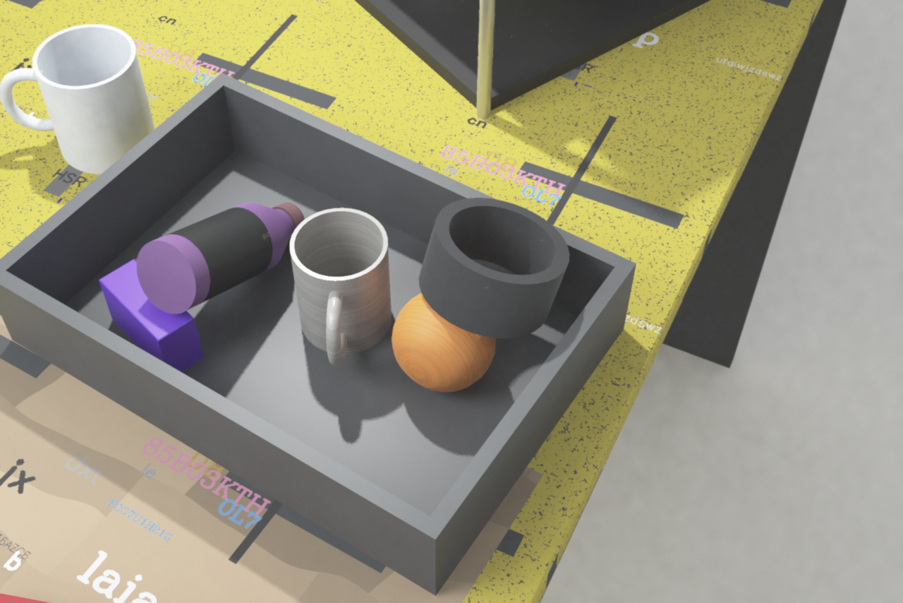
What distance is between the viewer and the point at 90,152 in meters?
0.983

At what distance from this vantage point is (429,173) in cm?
89.9

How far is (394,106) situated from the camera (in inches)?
41.70

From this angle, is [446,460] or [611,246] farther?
[611,246]

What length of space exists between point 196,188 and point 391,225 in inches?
6.68

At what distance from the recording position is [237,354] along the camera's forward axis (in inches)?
34.57

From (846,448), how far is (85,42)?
1324 mm

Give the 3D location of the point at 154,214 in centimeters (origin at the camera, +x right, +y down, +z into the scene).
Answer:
(-23.9, -7.0, 95.7)

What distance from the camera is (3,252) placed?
945mm

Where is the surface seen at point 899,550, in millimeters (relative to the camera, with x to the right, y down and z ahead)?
(651, 362, 1726)

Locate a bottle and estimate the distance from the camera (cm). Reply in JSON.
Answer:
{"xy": [214, 254], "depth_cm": 82.9}

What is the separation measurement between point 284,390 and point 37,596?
0.215 metres

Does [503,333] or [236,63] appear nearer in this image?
[503,333]

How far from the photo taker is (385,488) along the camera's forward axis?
80.7cm

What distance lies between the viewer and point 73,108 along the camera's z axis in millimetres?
947

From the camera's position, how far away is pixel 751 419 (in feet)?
6.135

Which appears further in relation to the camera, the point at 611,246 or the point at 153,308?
the point at 611,246

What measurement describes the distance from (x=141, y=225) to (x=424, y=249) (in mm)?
227

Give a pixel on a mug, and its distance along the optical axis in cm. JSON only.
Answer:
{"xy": [91, 109], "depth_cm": 94.9}
